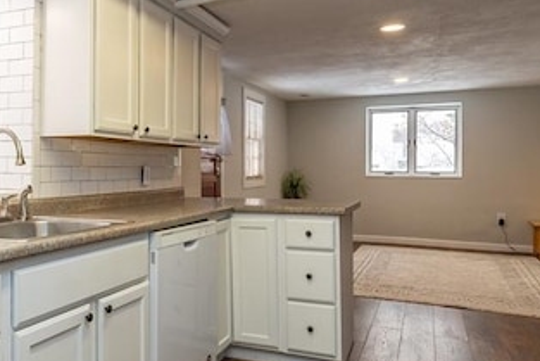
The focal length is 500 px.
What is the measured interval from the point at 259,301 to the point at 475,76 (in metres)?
4.73

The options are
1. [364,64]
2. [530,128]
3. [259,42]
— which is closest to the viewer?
[259,42]

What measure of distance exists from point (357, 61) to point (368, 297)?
2317 mm

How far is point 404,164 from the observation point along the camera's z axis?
7938mm

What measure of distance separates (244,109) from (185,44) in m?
3.12

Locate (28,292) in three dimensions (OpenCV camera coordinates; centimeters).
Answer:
(-71, 33, 136)

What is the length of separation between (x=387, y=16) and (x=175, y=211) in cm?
224

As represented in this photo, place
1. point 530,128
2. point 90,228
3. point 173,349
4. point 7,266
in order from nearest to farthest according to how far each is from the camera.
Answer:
point 7,266 < point 90,228 < point 173,349 < point 530,128

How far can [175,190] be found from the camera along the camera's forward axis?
11.8 feet

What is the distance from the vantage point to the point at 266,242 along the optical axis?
2930 mm

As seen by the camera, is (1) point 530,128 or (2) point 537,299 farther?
(1) point 530,128

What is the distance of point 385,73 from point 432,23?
1970mm

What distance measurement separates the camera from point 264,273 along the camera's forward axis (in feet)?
9.64

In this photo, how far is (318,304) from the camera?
114 inches

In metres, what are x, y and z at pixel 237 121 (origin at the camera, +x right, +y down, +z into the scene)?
(-0.43, -0.71, 6.02)

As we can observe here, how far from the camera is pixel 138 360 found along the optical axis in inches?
76.9

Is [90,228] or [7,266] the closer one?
[7,266]

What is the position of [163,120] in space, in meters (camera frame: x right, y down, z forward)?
(-0.63, -0.35, 2.84)

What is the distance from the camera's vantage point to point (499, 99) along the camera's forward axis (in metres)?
7.54

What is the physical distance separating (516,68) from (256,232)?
438 centimetres

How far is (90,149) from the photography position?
8.62ft

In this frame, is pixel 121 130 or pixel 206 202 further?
pixel 206 202

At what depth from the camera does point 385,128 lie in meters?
7.98
